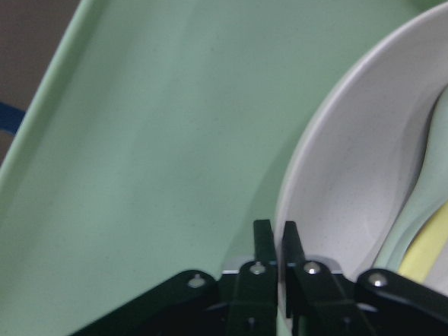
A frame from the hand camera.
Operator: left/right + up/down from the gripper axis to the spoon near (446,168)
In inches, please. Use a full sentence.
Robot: Depth aside, aligning with the spoon near (446,168) needs a move of 3.3 inches to the right and 1.2 inches up.
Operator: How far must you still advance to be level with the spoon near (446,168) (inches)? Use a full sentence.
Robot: Moving straight along its axis, the tool tip reaches the level of the spoon near (446,168) after 0.9 inches.
